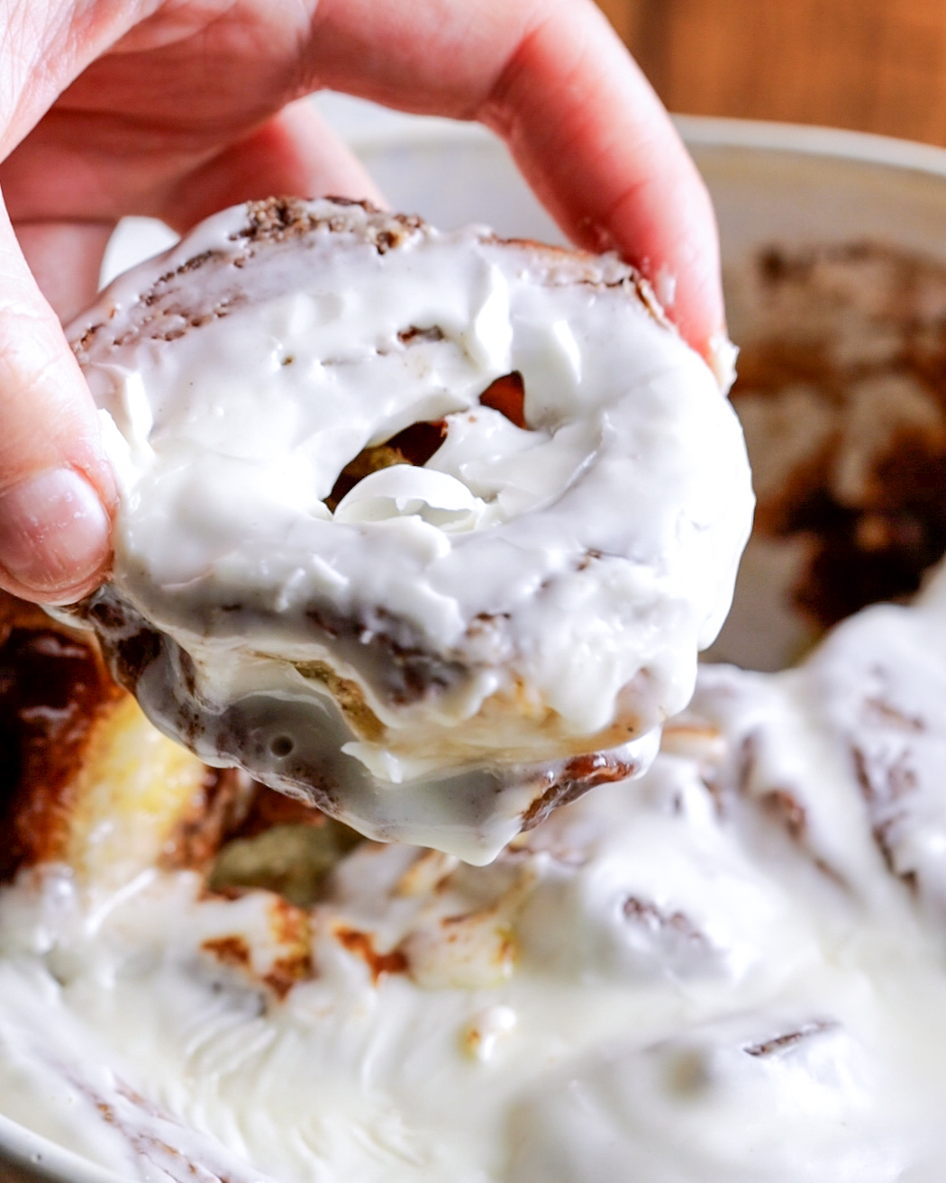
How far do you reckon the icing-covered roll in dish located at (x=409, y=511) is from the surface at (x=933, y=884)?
0.100m
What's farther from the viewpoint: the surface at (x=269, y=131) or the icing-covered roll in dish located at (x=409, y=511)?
the surface at (x=269, y=131)
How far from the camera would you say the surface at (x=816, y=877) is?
0.299m
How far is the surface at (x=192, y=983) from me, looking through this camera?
0.281m
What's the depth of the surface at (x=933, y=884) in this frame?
0.295m
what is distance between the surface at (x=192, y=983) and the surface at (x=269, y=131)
0.133m
